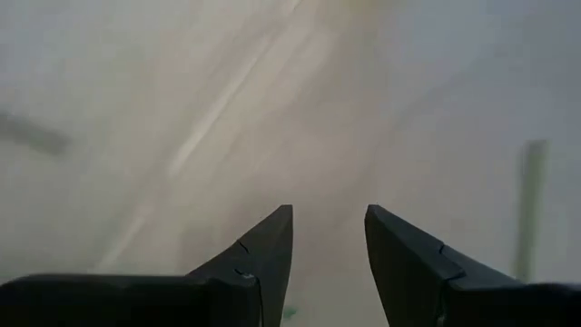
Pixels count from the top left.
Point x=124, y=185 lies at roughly 0.174 meters from the camera.
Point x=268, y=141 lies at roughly 0.188 meters from the camera.
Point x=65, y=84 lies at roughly 0.177 meters from the camera.
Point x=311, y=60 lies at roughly 0.198 meters from the camera.
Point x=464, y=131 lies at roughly 0.205 meters from the camera.
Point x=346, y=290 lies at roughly 0.182 meters from the camera.
